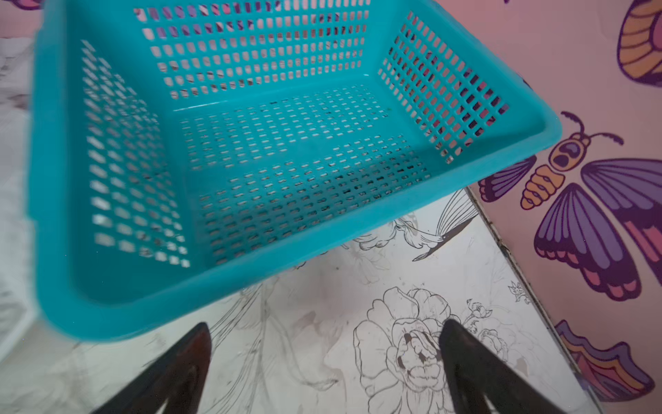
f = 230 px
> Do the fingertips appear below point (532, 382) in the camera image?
No.
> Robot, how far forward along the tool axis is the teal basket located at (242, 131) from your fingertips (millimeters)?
In the gripper's forward direction, the gap from the tips to the teal basket located at (242, 131) measures 214 mm.
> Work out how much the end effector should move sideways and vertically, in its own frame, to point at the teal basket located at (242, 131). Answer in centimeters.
The alignment correction needed for the teal basket located at (242, 131) in the gripper frame is 9.8 cm to the left and 3.6 cm up.
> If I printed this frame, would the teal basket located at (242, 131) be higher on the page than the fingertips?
Yes.
